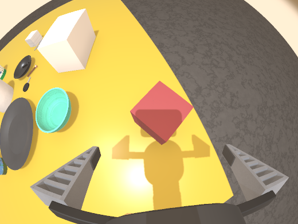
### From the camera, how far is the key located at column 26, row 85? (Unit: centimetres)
25.1cm.

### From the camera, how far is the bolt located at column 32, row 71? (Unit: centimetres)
26.4cm.

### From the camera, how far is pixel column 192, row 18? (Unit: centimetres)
145.7cm.

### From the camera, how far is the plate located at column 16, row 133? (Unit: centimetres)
20.9cm.

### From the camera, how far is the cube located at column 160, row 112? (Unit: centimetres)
16.8cm.

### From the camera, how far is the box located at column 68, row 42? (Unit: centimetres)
18.2cm.

